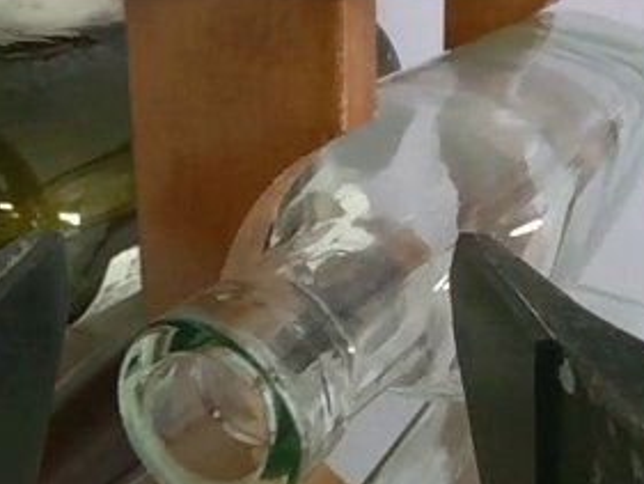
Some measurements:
Which sits further from the lens, the spot at pixel [516, 315] or the spot at pixel [170, 354]? the spot at pixel [170, 354]
What's the difference between how far the spot at pixel [12, 102] is and how far the spot at pixel [349, 319] is from the camera? I need it in centimetres. around 7.5 centimetres
Could you estimate how far the spot at pixel [287, 379] is from the camera? I need it in centimetres. around 12.9 centimetres
Let me know the depth of the spot at pixel [317, 152]. I need it in centimetres. around 15.1 centimetres
Can you tell how far the spot at pixel [285, 228] is from the camera? I need it in centimetres. around 15.4 centimetres
